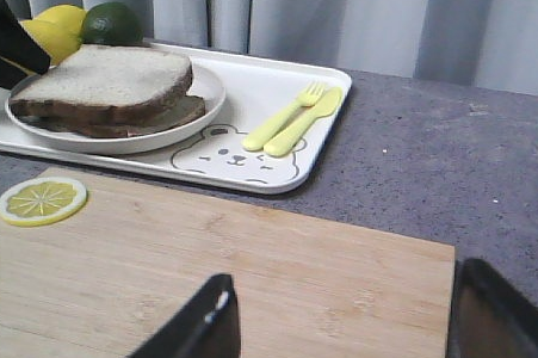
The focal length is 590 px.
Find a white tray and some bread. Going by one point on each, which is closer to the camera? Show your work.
White tray: pixel (261, 85), depth ≈ 67.5 cm
Bread: pixel (104, 85), depth ≈ 53.4 cm
Compare the depths: 53.4 < 67.5
Closer: bread
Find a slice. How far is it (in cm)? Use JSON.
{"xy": [43, 199], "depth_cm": 43.1}
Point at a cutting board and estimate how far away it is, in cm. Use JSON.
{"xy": [346, 303], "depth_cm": 36.4}
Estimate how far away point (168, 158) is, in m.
0.527
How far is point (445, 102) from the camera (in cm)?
67.8
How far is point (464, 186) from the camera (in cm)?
52.1
